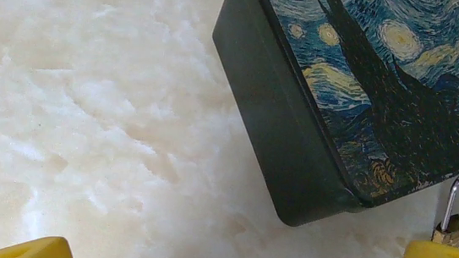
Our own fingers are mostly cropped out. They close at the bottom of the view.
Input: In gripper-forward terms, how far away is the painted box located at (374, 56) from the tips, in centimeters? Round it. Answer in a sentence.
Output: In the gripper's forward direction, the gap from the tips to the painted box located at (374, 56) measures 13 centimeters.
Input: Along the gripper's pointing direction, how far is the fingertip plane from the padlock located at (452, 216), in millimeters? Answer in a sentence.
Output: The padlock located at (452, 216) lies ahead of the gripper tips, along the gripper axis, by 132 millimeters.
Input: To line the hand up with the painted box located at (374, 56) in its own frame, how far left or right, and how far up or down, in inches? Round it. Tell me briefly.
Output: Go 3 inches to the right and 1 inch up.
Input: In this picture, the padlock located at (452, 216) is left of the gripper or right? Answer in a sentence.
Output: In the photo, the padlock located at (452, 216) is found to the right of the gripper.
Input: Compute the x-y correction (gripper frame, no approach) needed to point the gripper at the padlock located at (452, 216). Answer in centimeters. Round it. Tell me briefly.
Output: Go 17 centimeters to the right and 10 centimeters down.
